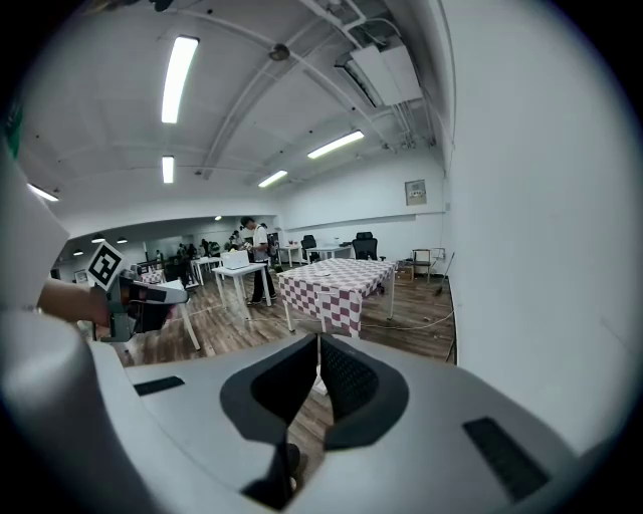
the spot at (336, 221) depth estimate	4.39 meters
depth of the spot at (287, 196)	5.47 meters
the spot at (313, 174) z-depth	4.45 meters
